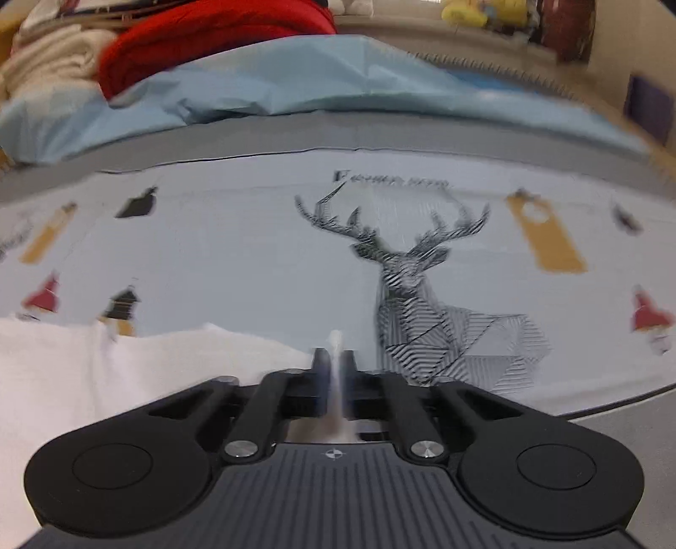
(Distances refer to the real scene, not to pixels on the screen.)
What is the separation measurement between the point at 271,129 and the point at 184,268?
0.956 ft

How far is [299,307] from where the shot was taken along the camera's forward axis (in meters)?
0.216

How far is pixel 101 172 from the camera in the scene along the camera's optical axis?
410mm

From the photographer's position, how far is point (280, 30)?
456 millimetres

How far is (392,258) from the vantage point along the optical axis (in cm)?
24.2

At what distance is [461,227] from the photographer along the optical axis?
266 millimetres

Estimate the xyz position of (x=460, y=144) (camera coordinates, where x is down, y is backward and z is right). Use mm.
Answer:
(-194, -386, 176)

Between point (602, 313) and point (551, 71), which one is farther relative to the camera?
point (551, 71)

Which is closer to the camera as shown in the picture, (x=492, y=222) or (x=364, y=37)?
(x=492, y=222)

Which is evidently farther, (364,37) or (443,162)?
(364,37)

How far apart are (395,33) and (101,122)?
94.1 cm

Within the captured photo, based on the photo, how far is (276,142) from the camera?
399 mm

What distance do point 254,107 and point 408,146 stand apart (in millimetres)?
284

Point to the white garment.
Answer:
(105, 372)

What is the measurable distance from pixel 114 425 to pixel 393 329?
170 millimetres

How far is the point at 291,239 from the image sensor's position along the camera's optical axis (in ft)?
0.861

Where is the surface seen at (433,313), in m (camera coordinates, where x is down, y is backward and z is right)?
(0.021, -0.206, 0.067)

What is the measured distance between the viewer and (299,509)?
42 mm
